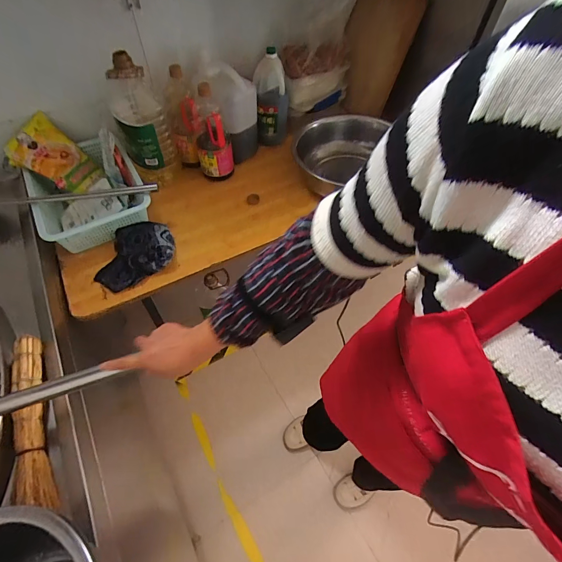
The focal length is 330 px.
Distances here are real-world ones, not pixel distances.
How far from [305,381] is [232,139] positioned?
994mm

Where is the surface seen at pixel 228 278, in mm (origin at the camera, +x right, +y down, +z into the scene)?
(-208, -8, 1293)

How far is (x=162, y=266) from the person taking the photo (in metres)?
0.860

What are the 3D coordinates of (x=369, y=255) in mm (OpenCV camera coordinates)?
(81, -24, 297)

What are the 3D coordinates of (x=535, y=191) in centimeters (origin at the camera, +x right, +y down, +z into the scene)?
(14.0, -4.9, 18.0)

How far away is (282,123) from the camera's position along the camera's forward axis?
1.155 meters

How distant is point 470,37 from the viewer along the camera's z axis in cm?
132.5

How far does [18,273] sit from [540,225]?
106.7 cm

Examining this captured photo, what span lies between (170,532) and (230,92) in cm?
139.1

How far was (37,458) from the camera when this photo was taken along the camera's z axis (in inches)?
22.03

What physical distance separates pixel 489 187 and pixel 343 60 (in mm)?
1202

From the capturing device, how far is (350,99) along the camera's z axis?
130.2 centimetres

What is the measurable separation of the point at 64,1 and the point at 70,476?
3.620 ft

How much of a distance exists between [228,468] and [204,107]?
1.244m

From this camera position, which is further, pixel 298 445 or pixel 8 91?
pixel 298 445

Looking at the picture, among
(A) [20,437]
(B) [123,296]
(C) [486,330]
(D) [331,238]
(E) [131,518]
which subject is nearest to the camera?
(C) [486,330]

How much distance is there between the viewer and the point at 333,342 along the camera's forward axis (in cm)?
143.8

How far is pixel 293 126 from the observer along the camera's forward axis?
1186 mm

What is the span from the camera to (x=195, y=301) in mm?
1397

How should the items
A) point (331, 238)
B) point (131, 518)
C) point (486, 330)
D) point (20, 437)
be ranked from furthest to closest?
1. point (131, 518)
2. point (20, 437)
3. point (331, 238)
4. point (486, 330)

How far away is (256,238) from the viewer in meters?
0.961

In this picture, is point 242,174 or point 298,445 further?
point 298,445

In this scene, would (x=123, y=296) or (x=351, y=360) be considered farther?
(x=123, y=296)
